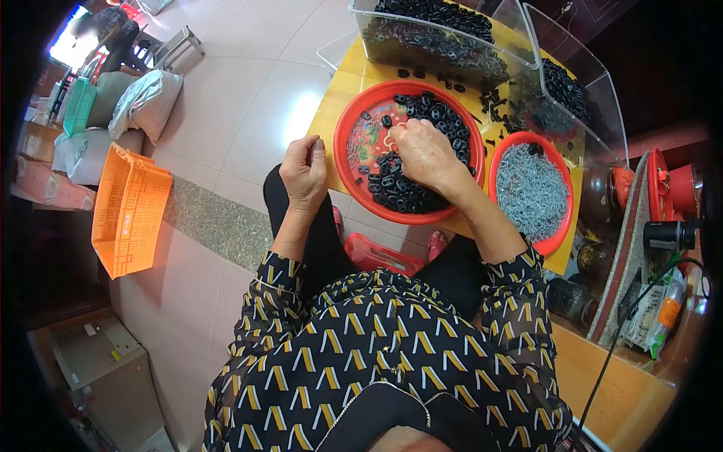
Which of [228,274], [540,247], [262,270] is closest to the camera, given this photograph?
[262,270]

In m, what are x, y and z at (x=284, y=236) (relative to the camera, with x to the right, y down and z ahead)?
(-0.119, 0.019, 0.328)

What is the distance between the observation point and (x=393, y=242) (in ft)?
2.921

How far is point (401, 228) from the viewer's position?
907 millimetres

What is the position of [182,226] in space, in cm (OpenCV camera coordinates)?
(-92.1, 1.2, 90.2)

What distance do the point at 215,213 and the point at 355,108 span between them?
0.881 meters

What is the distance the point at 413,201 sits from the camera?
0.345 meters

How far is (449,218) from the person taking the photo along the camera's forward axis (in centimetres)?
34.6

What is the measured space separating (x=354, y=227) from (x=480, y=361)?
0.736m

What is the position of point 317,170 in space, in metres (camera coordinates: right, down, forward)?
(-0.066, -0.075, 0.314)

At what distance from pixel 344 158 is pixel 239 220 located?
739mm

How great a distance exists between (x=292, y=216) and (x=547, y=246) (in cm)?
47.5

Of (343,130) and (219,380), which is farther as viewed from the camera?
(343,130)

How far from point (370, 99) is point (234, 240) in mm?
829

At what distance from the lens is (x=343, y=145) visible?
347 millimetres

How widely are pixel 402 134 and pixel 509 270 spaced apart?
224 millimetres

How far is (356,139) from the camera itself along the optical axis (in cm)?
36.2

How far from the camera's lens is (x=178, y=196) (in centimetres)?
92.5

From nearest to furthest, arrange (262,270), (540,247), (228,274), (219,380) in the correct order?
(219,380) → (262,270) → (540,247) → (228,274)

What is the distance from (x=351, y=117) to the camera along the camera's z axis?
0.345 meters

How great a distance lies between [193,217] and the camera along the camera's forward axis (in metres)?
0.906
